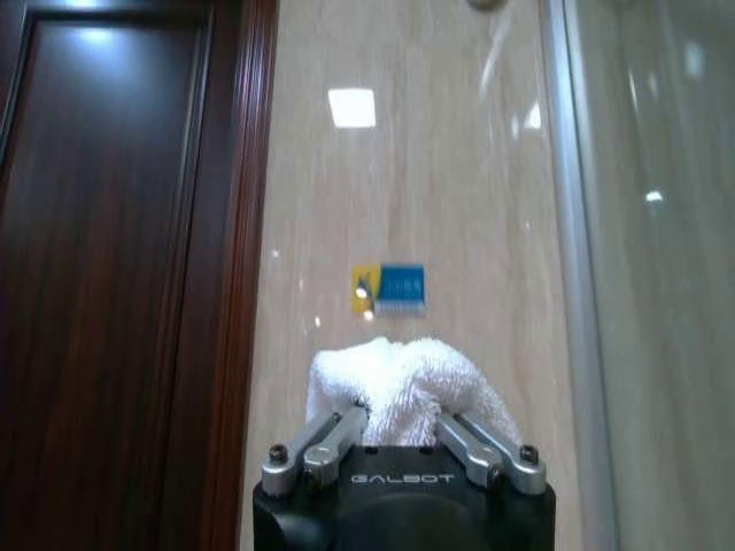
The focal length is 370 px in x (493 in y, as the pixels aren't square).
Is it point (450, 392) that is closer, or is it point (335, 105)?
point (450, 392)

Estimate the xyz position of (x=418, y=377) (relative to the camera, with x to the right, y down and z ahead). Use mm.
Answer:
(22, 34, 169)

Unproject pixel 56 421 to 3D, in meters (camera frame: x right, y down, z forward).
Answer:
(-0.609, 0.212, 0.717)

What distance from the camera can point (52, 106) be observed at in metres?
0.840

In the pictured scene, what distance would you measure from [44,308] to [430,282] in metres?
0.782

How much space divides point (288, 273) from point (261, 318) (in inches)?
2.90

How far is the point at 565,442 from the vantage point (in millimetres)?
566

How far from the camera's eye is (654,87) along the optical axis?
651 mm

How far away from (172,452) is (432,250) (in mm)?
550

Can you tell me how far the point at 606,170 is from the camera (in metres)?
0.620

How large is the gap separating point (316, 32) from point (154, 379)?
0.592 metres

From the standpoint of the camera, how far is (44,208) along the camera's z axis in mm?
797

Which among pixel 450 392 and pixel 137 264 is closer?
pixel 450 392

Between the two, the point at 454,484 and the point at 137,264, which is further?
the point at 137,264

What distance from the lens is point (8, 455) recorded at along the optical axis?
2.336ft

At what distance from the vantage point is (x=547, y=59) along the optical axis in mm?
682

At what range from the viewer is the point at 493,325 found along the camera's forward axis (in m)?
0.610

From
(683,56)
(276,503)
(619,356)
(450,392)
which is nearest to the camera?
(276,503)

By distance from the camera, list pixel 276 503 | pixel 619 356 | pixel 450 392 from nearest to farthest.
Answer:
pixel 276 503 < pixel 450 392 < pixel 619 356

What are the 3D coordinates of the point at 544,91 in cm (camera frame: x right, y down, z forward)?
(31.8, -25.4, 67.7)

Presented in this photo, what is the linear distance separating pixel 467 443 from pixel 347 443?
0.047 m

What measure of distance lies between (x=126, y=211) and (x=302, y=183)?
409 mm

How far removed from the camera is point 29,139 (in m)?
0.828
